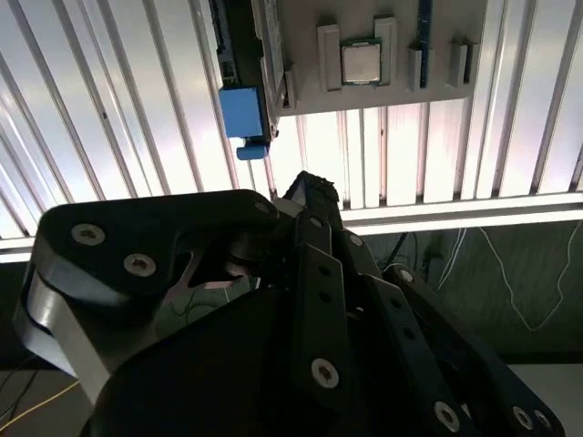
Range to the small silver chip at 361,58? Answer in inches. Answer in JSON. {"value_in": 12}
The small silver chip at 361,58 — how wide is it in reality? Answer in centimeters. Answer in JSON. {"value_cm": 3}
